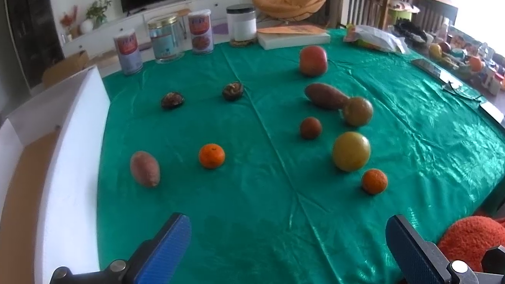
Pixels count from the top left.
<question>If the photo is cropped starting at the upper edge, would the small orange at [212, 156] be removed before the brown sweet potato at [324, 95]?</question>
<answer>no</answer>
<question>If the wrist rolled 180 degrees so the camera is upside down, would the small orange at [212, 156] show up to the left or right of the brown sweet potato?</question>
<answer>right</answer>
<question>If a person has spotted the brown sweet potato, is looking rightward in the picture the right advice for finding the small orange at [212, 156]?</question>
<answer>no</answer>
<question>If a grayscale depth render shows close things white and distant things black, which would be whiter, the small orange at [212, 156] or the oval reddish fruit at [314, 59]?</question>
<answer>the small orange</answer>
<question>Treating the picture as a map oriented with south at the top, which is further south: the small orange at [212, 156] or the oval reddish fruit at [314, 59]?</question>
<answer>the oval reddish fruit</answer>
